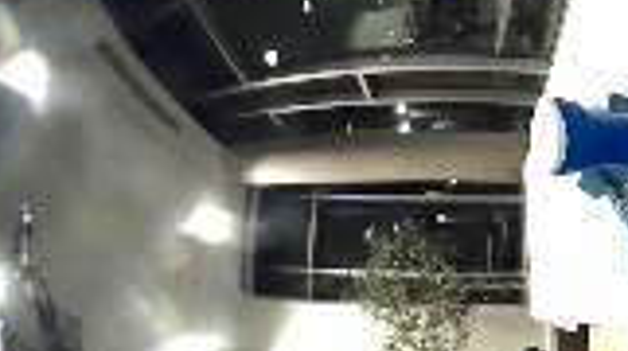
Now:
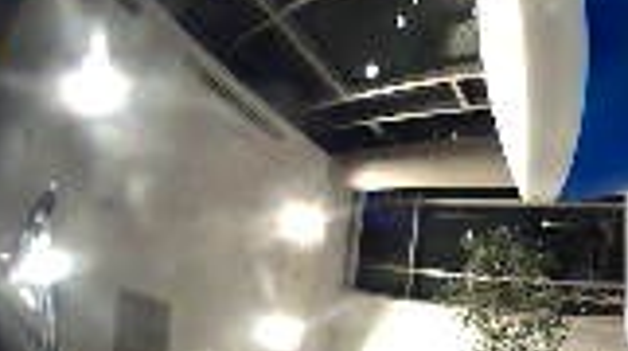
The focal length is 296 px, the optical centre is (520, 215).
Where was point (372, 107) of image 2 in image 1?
[273, 96]
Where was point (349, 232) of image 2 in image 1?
[245, 231]
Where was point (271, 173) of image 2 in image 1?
[170, 167]
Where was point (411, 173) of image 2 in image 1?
[310, 168]
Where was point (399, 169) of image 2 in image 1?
[297, 163]
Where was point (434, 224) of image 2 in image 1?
[334, 221]
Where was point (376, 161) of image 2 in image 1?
[273, 154]
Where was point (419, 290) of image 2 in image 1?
[322, 290]
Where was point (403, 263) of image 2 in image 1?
[303, 263]
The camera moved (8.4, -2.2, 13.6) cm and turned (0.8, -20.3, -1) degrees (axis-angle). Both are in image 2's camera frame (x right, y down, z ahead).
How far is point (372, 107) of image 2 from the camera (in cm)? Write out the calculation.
Same point in image 1: (273, 96)
Lens distortion: too large to triangulate
Depth by eye ≈ 319.7 cm
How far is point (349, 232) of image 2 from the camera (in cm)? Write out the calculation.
Same point in image 1: (245, 231)
Lens distortion: too large to triangulate
Depth by eye ≈ 365.3 cm
